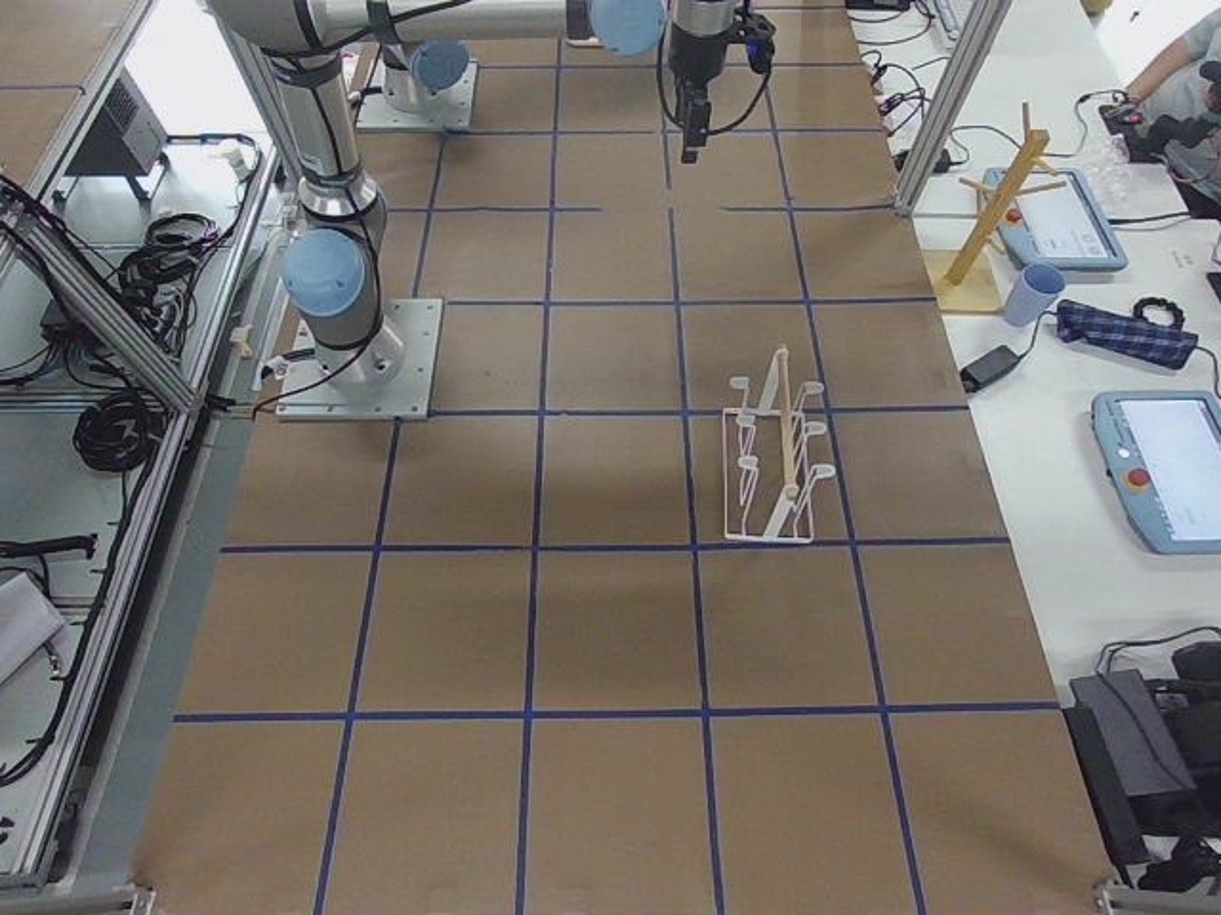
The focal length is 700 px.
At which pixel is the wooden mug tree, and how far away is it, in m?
(964, 279), 1.400 m
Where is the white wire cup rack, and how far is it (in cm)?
(769, 477), 111.4 cm
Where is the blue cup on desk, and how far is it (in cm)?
(1038, 284), 130.5 cm
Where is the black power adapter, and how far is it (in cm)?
(1000, 359), 130.1 cm
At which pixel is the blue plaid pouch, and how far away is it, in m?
(1155, 332), 1.297 m
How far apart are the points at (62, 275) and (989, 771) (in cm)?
195.0
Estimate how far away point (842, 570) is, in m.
1.040
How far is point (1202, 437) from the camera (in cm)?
120.2
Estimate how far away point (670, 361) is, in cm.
122.5
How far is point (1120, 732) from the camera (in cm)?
92.5
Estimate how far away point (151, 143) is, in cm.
228.3
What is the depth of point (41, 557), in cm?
175.4
